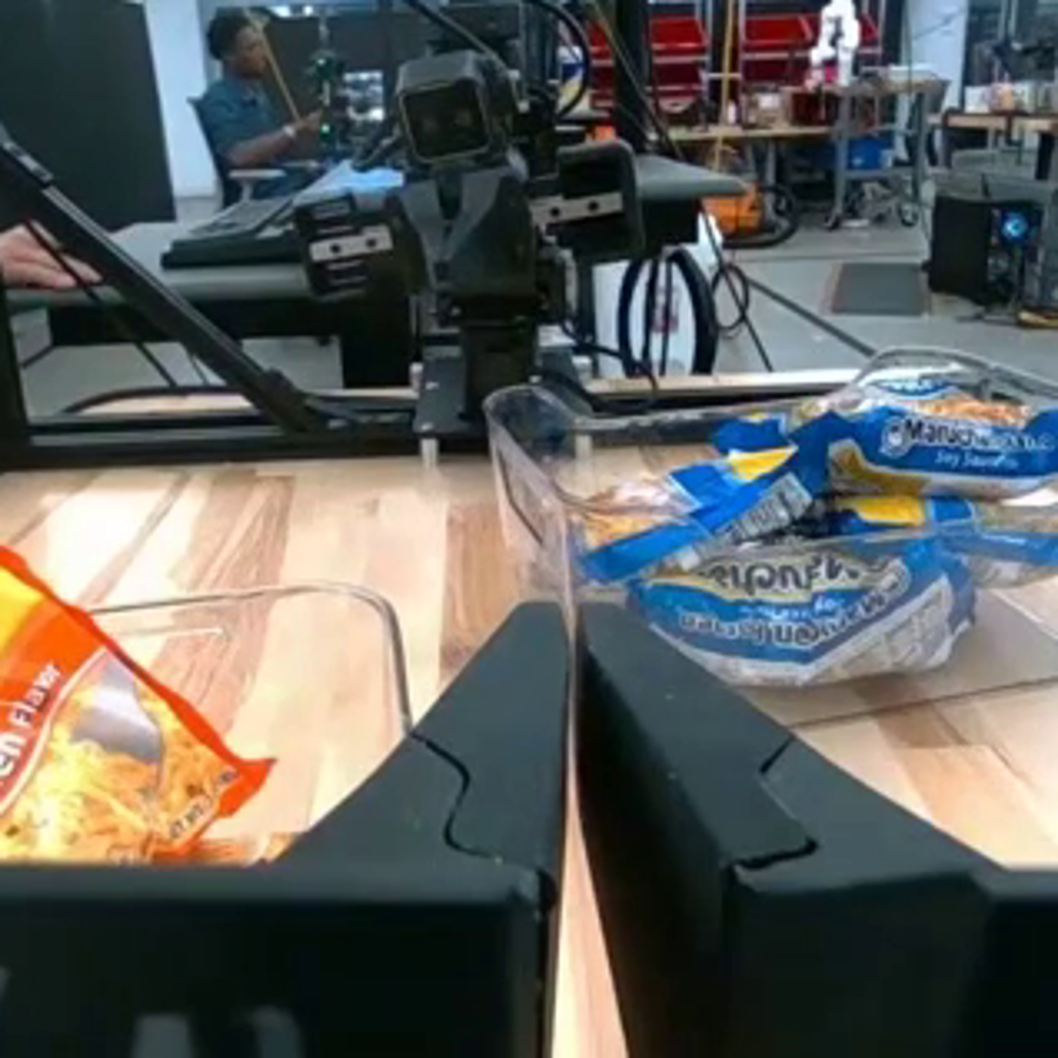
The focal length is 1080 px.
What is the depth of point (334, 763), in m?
0.420
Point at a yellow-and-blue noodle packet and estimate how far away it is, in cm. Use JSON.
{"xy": [790, 613], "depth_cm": 42.5}
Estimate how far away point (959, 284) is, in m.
4.621
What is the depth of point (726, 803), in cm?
6.6
